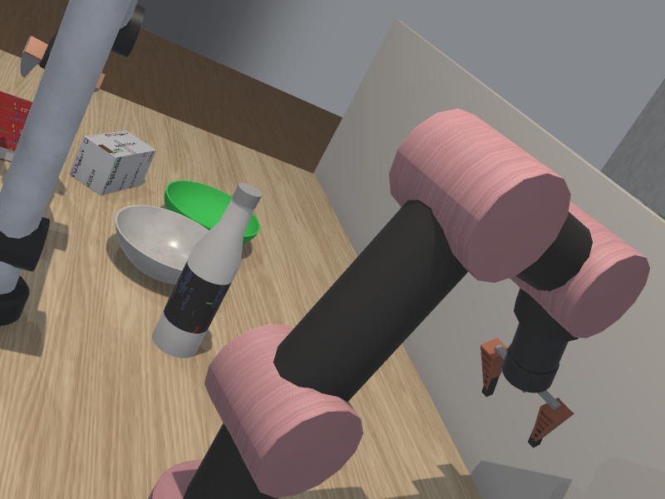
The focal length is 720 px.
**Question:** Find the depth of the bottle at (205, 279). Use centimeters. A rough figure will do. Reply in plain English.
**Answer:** Relative to the camera, the bottle at (205, 279) sits at a depth of 85 cm.

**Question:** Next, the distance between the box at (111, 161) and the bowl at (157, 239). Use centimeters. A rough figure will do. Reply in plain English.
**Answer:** The estimated distance from the bowl at (157, 239) to the box at (111, 161) is 15 cm.

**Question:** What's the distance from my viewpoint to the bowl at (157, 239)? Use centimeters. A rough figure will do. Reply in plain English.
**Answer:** Relative to the camera, the bowl at (157, 239) sits at a depth of 111 cm.

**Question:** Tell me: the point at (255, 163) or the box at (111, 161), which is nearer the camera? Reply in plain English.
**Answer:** From the camera's viewpoint, the closer of the point at (255, 163) and the box at (111, 161) is the box at (111, 161).

